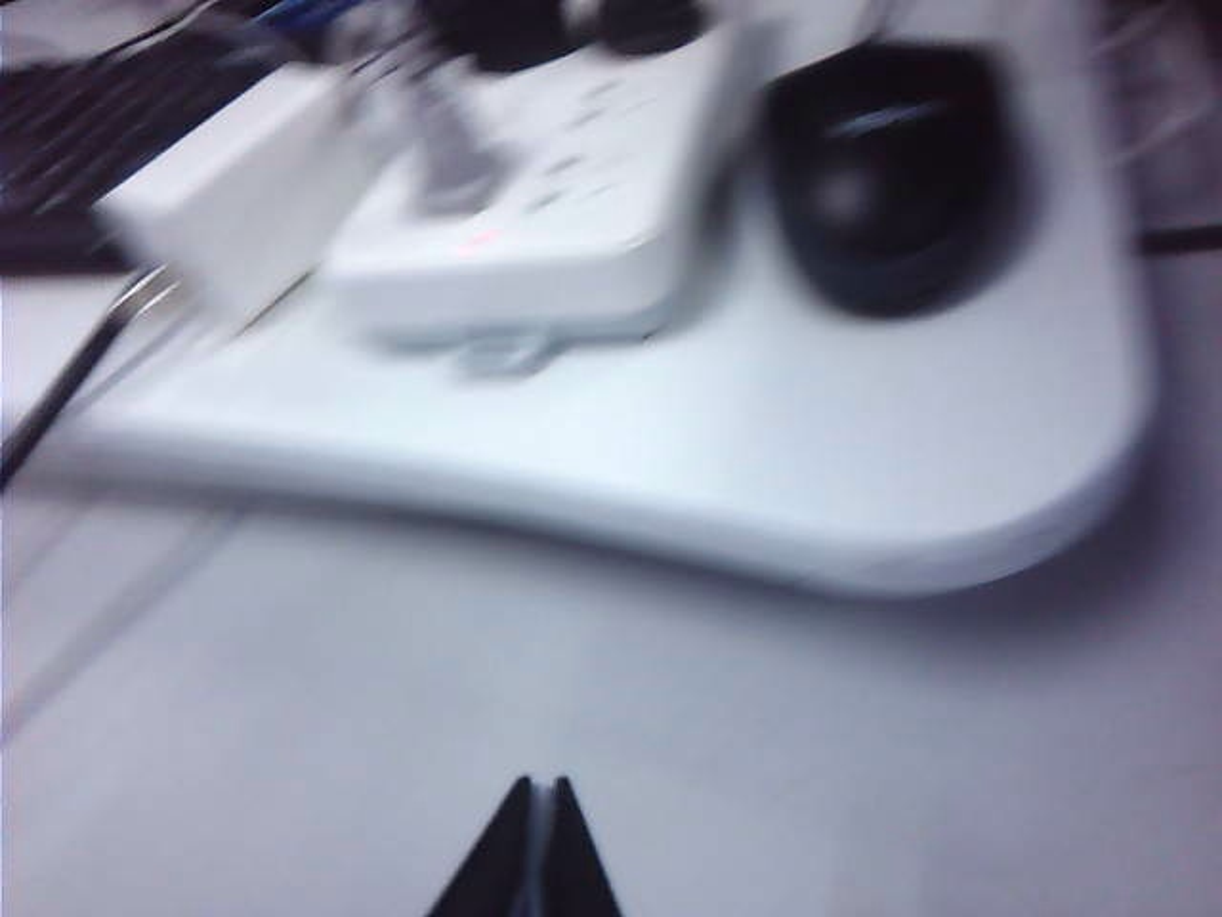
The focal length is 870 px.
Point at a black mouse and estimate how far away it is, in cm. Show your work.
Pixel: (884, 134)
Edges: (775, 194), (1009, 160)
Span in pixels = √((1009 − 775)² + (194 − 160)²) = 236 px
Physical span ≈ 5.2 cm
Distance from the camera = focal length × physical span / span in pixels = 870 × 5.2 / 236 = 19.2 cm
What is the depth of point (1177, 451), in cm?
23.3
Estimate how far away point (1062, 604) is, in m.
0.209
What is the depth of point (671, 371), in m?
0.206
